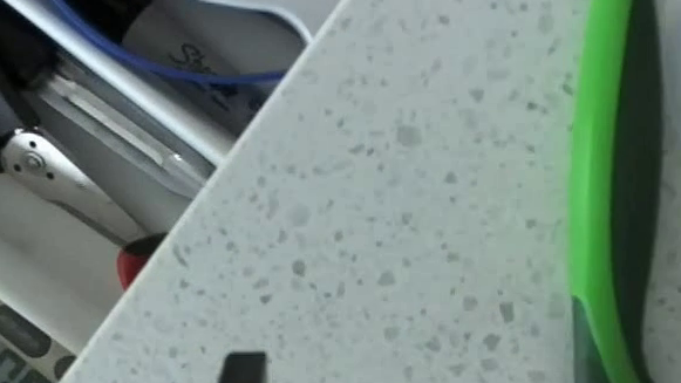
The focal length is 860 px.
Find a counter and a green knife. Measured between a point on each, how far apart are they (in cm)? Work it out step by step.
Counter: at (397, 282), depth ≈ 21.2 cm
Green knife: at (610, 260), depth ≈ 19.9 cm
Offset in the image plane ≈ 4.8 cm
Depth offset = 21.2 - 19.9 = 1.3 cm
Total distance = √(offset in the image plane² + depth offset²) = √(4.8² + 1.3²) = 5.0 cm
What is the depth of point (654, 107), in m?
0.199
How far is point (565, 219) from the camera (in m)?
0.210
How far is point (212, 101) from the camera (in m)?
0.333
